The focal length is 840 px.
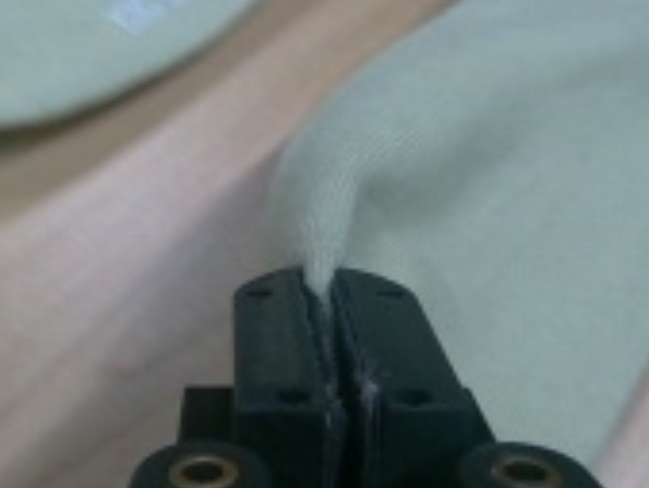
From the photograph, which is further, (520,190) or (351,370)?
(520,190)

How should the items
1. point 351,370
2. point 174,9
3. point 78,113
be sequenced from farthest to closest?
point 174,9
point 78,113
point 351,370

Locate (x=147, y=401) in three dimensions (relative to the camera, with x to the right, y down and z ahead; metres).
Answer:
(-0.030, 0.027, 0.137)

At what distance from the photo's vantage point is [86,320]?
0.467ft

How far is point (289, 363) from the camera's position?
0.084 m

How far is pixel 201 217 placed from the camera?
0.161 meters

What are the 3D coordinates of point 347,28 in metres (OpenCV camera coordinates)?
(0.005, -0.050, 0.202)

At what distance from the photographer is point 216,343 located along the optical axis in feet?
0.482

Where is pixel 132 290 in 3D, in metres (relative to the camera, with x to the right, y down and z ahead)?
(-0.035, 0.008, 0.148)

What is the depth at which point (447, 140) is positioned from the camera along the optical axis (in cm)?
13.5

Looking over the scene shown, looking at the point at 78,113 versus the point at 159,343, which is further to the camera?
the point at 78,113

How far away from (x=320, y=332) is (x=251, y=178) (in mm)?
78

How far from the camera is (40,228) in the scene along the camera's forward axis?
0.491 feet

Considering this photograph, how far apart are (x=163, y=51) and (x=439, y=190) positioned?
0.241ft

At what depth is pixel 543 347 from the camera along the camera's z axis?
15.5 cm

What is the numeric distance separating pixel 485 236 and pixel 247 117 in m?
0.057

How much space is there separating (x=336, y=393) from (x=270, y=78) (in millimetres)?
113

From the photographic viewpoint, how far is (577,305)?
0.164m

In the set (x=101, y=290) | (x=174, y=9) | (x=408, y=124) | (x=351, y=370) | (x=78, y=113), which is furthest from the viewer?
(x=174, y=9)

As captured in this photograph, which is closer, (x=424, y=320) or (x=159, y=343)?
(x=424, y=320)

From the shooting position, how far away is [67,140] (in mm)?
163

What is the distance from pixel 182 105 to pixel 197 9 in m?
0.029

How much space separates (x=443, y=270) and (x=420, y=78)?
3.4 centimetres
